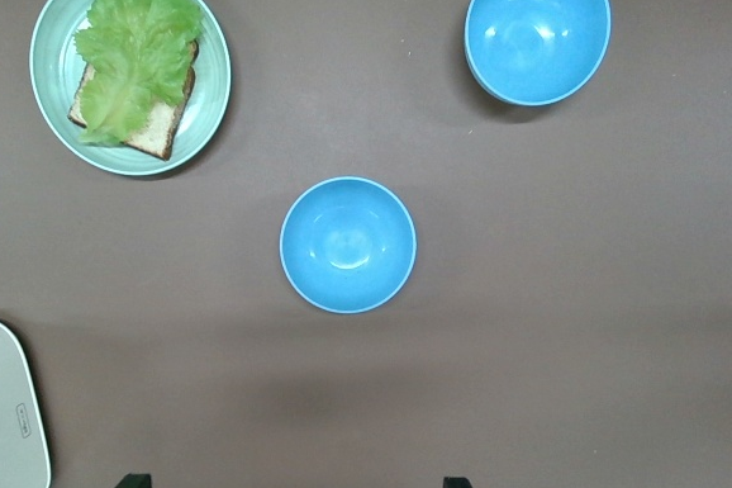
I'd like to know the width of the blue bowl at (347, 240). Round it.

About 14 centimeters

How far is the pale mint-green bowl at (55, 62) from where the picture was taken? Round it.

About 50 centimeters

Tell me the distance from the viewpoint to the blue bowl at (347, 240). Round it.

About 52 centimeters

